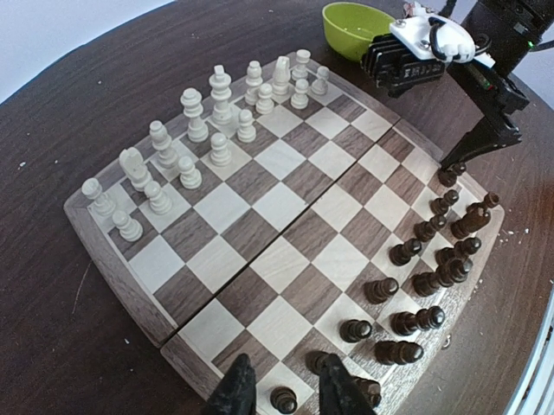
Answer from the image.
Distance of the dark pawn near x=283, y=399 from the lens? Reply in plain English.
The dark pawn near x=283, y=399 lies at roughly 5.6 inches from the camera.

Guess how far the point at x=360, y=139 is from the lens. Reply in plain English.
The range from the camera to the point at x=360, y=139 is 9.7 inches.

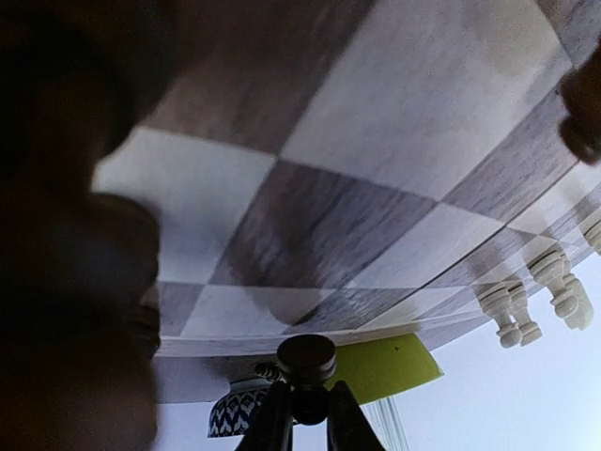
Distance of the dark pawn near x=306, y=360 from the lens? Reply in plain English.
The dark pawn near x=306, y=360 lies at roughly 3.0 inches from the camera.

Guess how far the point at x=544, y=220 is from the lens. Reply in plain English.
The range from the camera to the point at x=544, y=220 is 2.8 inches.

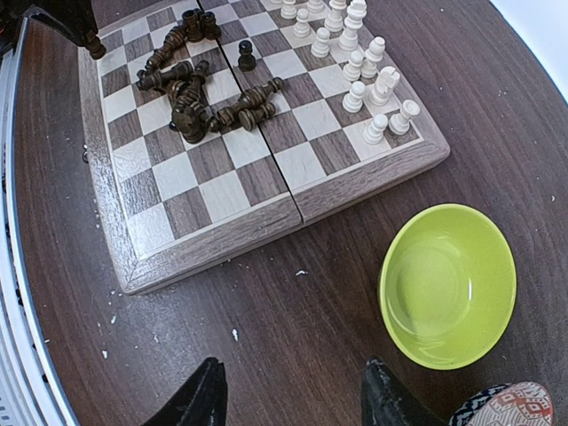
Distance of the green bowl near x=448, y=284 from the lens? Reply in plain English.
The green bowl near x=448, y=284 lies at roughly 8.4 inches from the camera.

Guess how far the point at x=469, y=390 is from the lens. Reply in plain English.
The range from the camera to the point at x=469, y=390 is 8.0 inches.

